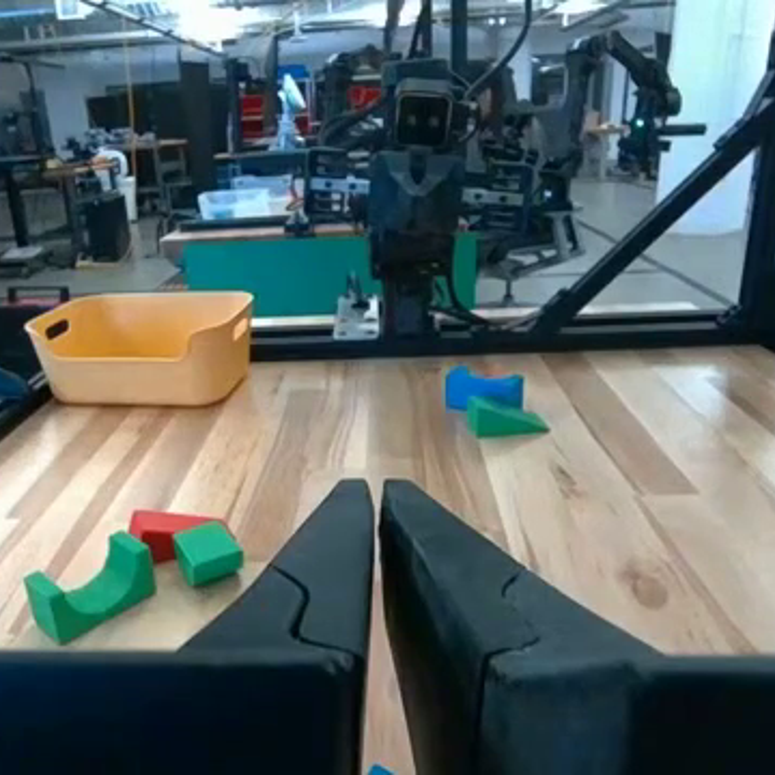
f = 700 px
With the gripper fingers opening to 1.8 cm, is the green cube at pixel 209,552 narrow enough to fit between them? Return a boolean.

false

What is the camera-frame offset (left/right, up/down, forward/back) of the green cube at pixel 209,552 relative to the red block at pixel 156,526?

right 3.8 cm; down 0.8 cm; back 3.3 cm

